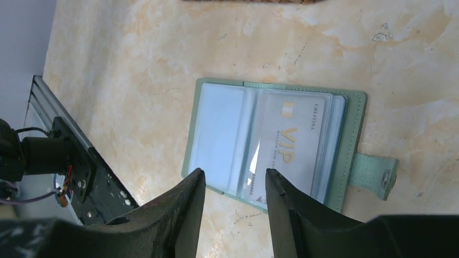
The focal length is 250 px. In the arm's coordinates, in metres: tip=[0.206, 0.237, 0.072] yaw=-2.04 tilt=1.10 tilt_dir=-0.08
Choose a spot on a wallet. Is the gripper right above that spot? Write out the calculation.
Wallet: at (282, 127)
Where the gripper would land: (282, 171)
Offset right in the image ≈ 0.005 m
Offset up in the image ≈ 0.034 m
Image right, in the arm's axes = (cos(yaw), sin(yaw)) = (cos(-2.04), sin(-2.04)) = (-0.452, -0.892)
Image up, in the arm's axes = (-sin(yaw), cos(yaw)) = (0.892, -0.452)
Move = offset right · image right + offset up · image up = 0.005 · (-0.452, -0.892) + 0.034 · (0.892, -0.452) = (0.028, -0.020) m
Goal = tip + move = (0.206, 0.237) + (0.028, -0.020) = (0.234, 0.217) m
Length of the move = √(0.028² + (-0.020)²) = 0.034 m
Lined up (within 0.02 m)? 0.034 ≥ 0.02, so no
